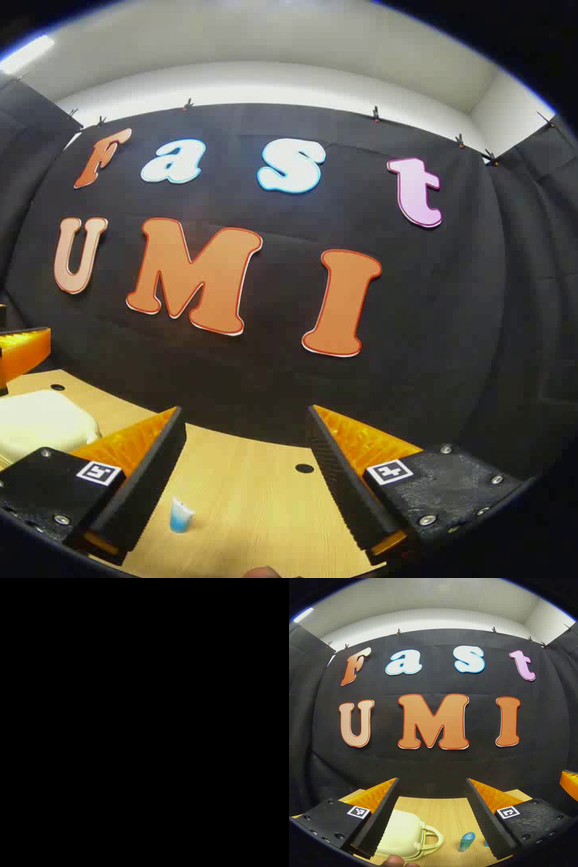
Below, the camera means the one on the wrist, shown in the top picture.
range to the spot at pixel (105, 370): 65.7cm
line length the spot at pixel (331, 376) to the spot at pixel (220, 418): 35.9cm
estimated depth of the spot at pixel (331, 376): 63.7cm
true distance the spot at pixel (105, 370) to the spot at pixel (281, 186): 86.1cm
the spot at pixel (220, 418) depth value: 65.9cm
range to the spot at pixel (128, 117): 80.5cm
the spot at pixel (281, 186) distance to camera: 68.0cm
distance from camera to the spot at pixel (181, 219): 68.0cm
